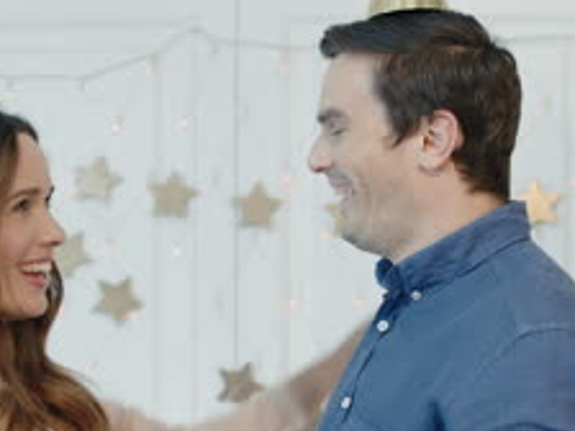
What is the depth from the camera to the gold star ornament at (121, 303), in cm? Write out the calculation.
Opposite edges: (93, 307), (142, 307)
Actual size across the line of sight ≈ 12.2 cm
Size in the image = 142 - 93 = 49 px
Focal length ≈ 1160 px
Depth = focal length × actual size / size in the image = 1160 × 12.2 / 49 = 288.8 cm
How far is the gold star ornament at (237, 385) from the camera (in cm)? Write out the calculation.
Opposite edges: (220, 388), (262, 388)
Actual size across the line of sight ≈ 10.4 cm
Size in the image = 262 - 220 = 42 px
Depth = focal length × actual size / size in the image = 1160 × 10.4 / 42 = 287.2 cm
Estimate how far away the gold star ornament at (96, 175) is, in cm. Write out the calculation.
Opposite edges: (74, 180), (122, 180)
Actual size across the line of sight ≈ 11.9 cm
Size in the image = 122 - 74 = 48 px
Depth = focal length × actual size / size in the image = 1160 × 11.9 / 48 = 287.6 cm
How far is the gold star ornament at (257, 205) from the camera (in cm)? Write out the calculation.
Opposite edges: (233, 204), (281, 204)
Actual size across the line of sight ≈ 11.8 cm
Size in the image = 281 - 233 = 48 px
Depth = focal length × actual size / size in the image = 1160 × 11.8 / 48 = 285.2 cm
